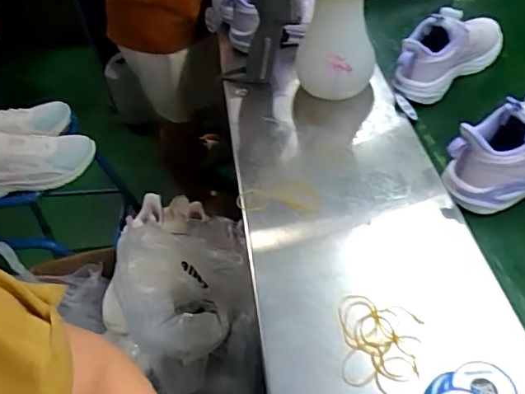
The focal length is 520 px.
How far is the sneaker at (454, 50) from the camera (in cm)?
75.7
